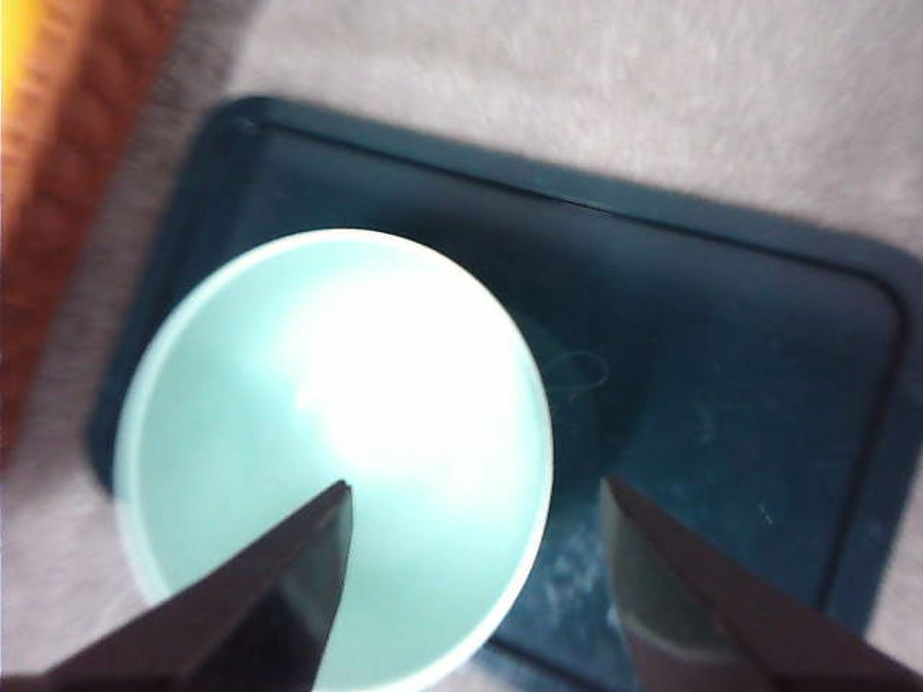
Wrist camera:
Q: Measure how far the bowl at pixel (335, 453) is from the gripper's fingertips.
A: Estimated at 111mm.
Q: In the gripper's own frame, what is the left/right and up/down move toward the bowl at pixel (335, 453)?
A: Move the gripper 48mm to the left and 44mm down.
